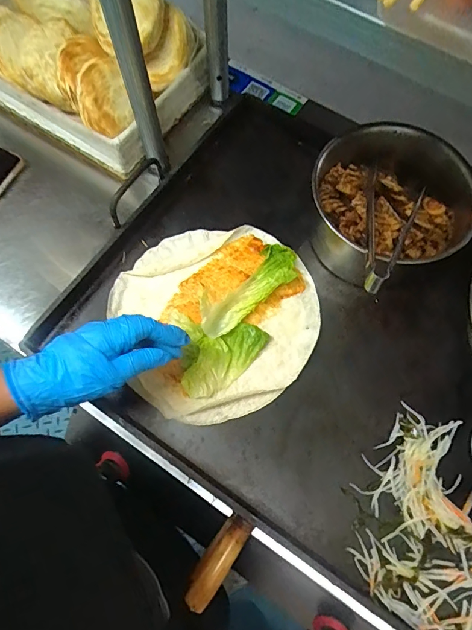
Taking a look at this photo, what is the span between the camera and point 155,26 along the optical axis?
2.109ft

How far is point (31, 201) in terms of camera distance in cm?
65.9

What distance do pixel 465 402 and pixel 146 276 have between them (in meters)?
0.437

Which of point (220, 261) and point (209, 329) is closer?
point (209, 329)

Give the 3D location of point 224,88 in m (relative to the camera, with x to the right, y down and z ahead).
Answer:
(-0.020, -0.396, 0.697)

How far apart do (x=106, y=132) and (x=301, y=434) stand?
0.567 meters

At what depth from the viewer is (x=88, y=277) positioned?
1.747ft

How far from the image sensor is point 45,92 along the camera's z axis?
2.822ft

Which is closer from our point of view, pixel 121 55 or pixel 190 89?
pixel 121 55

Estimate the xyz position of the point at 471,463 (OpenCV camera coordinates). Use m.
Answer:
(0.276, 0.174, 0.462)

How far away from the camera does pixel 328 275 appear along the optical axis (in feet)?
1.803

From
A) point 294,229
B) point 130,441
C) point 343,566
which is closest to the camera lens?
point 343,566

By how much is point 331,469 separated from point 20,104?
0.950 metres

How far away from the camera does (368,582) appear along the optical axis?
0.413 metres

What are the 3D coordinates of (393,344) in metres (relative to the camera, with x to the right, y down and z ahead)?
(0.206, 0.039, 0.515)

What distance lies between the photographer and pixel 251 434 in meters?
0.466

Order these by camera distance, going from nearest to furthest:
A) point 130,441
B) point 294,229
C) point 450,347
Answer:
point 450,347
point 294,229
point 130,441

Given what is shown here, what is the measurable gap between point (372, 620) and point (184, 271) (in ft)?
1.891

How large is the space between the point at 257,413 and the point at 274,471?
0.221 feet

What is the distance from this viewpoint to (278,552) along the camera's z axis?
0.616 metres

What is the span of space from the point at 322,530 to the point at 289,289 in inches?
11.28

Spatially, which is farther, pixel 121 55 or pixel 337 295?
pixel 337 295

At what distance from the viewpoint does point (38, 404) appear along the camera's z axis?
13.85 inches
